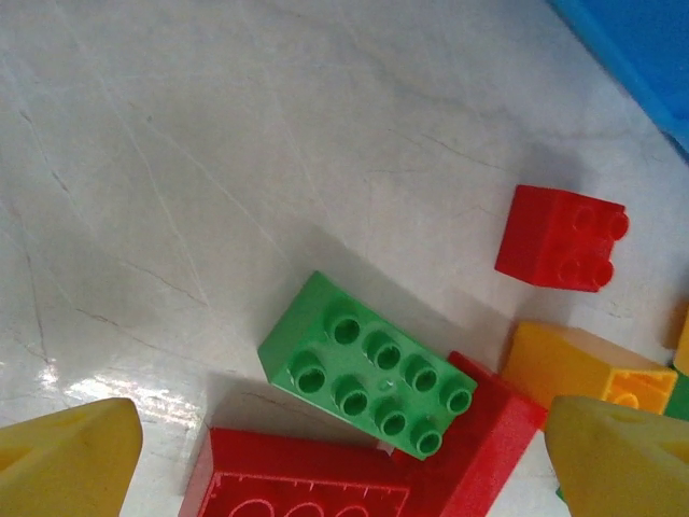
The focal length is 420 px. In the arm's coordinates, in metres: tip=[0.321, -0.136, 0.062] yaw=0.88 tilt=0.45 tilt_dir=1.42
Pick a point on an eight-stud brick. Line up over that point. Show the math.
Eight-stud brick: pixel (366, 377)
Where the gripper would land: (310, 376)
Error right in the picture: about 0.018 m
Error up in the picture: about -0.006 m
Picture right, in the arm's axes = (cos(yaw), sin(yaw)) = (cos(0.88), sin(0.88)) = (0.637, 0.771)
Picture up, in the arm's axes = (-sin(yaw), cos(yaw)) = (-0.771, 0.637)
Move = error right * picture right + error up * picture up = 0.018 * (0.637, 0.771) + (-0.006) * (-0.771, 0.637) = (0.016, 0.010) m
Target = tip + move = (0.321, -0.136) + (0.016, 0.010) = (0.337, -0.126) m
Distance to move = sqrt(0.016^2 + 0.010^2) = 0.019 m
Lined up already (within 0.02 m)? 0.019 < 0.02, so yes
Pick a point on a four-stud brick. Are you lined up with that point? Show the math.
Four-stud brick: pixel (560, 237)
Where the gripper would land: (310, 376)
Error right in the picture: about 0.085 m
Error up in the picture: about 0.031 m
Picture right, in the arm's axes = (cos(yaw), sin(yaw)) = (cos(0.88), sin(0.88)) = (0.637, 0.771)
Picture up, in the arm's axes = (-sin(yaw), cos(yaw)) = (-0.771, 0.637)
Move = error right * picture right + error up * picture up = 0.085 * (0.637, 0.771) + 0.031 * (-0.771, 0.637) = (0.030, 0.085) m
Target = tip + move = (0.321, -0.136) + (0.030, 0.085) = (0.351, -0.051) m
Distance to move = sqrt(0.030^2 + 0.085^2) = 0.090 m
Lined up (within 0.02 m)? 0.090 >= 0.02, so no
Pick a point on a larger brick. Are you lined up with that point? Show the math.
Larger brick: pixel (301, 485)
Where the gripper would land: (310, 376)
Error right in the picture: about -0.002 m
Error up in the picture: about -0.038 m
Picture right, in the arm's axes = (cos(yaw), sin(yaw)) = (cos(0.88), sin(0.88)) = (0.637, 0.771)
Picture up, in the arm's axes = (-sin(yaw), cos(yaw)) = (-0.771, 0.637)
Move = error right * picture right + error up * picture up = -0.002 * (0.637, 0.771) + (-0.038) * (-0.771, 0.637) = (0.028, -0.026) m
Target = tip + move = (0.321, -0.136) + (0.028, -0.026) = (0.349, -0.162) m
Distance to move = sqrt(0.028^2 + (-0.026)^2) = 0.038 m
Lined up (within 0.02 m)? 0.038 >= 0.02, so no
